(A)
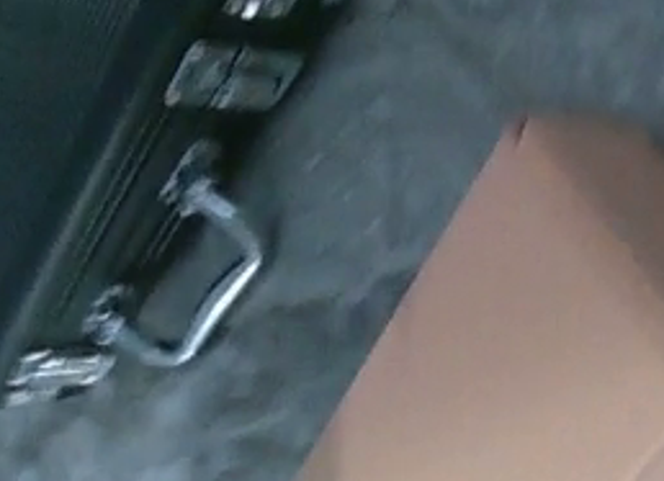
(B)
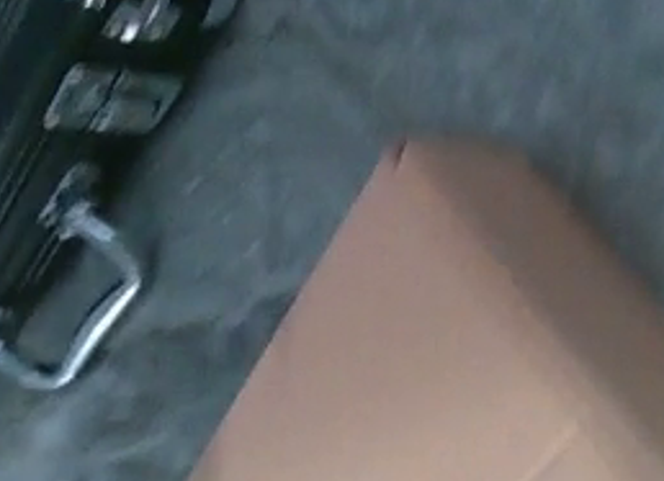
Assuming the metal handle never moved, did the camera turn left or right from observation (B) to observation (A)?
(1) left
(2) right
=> 1
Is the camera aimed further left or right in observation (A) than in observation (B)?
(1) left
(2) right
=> 1
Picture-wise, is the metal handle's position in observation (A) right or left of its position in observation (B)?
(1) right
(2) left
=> 1
